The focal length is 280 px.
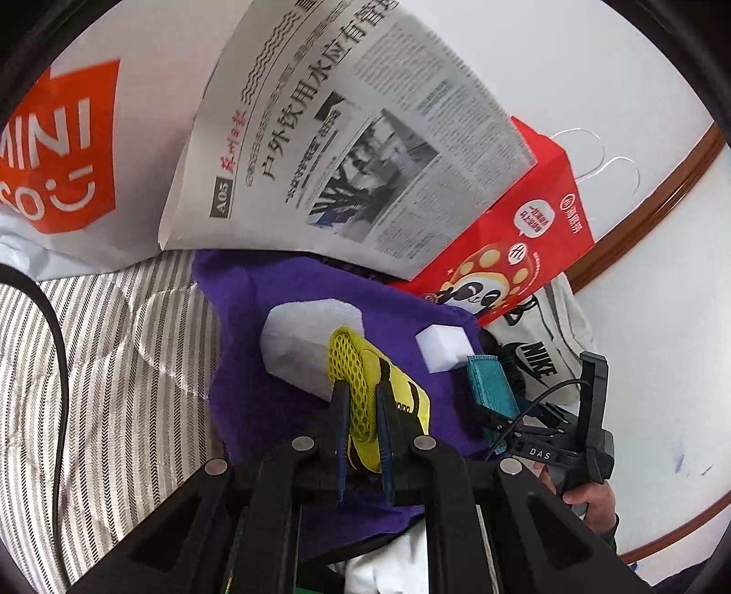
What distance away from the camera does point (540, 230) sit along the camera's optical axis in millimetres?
286

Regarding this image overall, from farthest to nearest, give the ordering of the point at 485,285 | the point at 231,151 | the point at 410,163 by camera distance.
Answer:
the point at 485,285, the point at 410,163, the point at 231,151

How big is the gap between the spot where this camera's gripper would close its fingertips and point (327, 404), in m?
0.083

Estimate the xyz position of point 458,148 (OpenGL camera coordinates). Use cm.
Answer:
(7.8, 13.5, -18.6)

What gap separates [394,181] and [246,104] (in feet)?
0.422

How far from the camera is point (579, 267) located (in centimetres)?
58.1

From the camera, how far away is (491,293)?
363mm

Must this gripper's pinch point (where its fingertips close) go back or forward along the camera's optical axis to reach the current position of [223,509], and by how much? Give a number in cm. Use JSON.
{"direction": "back", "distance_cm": 8.0}

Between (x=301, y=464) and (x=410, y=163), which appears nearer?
(x=301, y=464)

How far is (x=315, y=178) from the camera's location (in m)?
0.175

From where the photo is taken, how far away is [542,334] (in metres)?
0.424

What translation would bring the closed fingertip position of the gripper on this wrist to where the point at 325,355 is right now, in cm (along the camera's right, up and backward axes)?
(-2.5, 0.7, -6.8)

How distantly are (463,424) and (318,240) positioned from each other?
263mm

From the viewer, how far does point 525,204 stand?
0.810 feet

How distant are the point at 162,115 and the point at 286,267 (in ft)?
0.500

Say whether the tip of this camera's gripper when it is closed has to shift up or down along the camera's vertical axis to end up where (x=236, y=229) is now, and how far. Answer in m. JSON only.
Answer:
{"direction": "up", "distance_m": 0.083}

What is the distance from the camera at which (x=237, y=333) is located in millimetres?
157

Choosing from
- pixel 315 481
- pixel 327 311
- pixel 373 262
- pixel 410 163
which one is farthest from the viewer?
pixel 373 262

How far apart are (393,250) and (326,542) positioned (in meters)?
0.241

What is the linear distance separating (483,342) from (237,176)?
45.5cm

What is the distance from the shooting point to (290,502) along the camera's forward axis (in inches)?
2.09

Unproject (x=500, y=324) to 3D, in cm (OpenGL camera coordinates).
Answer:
(24.3, -1.2, -44.6)

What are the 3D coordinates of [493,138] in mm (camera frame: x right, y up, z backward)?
(111, 150, -180)

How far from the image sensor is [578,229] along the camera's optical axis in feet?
0.957

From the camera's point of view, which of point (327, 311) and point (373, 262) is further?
point (373, 262)

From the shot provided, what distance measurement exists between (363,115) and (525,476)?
20.3cm

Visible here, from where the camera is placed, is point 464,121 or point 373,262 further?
point 373,262
